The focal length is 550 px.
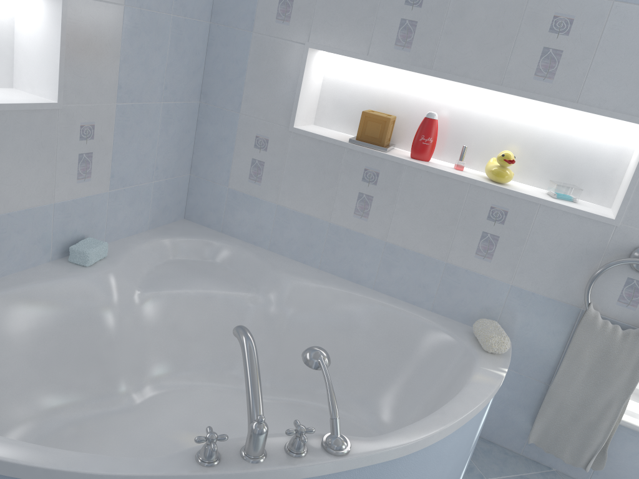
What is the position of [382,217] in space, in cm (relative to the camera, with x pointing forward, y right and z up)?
(222, 25, 9)

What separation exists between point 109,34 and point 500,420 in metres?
2.04

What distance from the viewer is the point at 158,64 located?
6.97ft

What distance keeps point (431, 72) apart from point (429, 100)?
227 mm

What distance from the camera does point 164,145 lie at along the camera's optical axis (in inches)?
91.0

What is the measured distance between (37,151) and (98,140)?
0.25 metres

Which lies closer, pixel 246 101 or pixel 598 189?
pixel 598 189

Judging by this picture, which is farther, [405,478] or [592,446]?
[592,446]

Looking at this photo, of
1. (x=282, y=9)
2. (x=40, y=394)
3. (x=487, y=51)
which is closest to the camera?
(x=40, y=394)

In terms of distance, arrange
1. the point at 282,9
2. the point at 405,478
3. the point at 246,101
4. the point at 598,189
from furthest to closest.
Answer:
1. the point at 246,101
2. the point at 282,9
3. the point at 598,189
4. the point at 405,478

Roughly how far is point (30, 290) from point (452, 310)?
1.52 m

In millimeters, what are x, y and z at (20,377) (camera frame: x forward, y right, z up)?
(1747, -945, -434)

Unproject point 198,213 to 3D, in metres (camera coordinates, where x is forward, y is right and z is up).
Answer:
(2.58, -0.57, 0.12)

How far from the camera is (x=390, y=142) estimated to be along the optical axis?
2.33 m

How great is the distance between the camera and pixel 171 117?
2.30m

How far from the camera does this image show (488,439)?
2255mm

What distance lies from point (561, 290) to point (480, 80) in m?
0.81

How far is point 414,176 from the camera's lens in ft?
6.97

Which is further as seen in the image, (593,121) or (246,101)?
(246,101)

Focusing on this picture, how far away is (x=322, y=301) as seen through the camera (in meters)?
2.23

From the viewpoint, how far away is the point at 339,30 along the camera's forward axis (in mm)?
2111

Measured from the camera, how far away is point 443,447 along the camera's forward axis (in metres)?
1.61

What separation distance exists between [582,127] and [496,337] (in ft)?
2.72
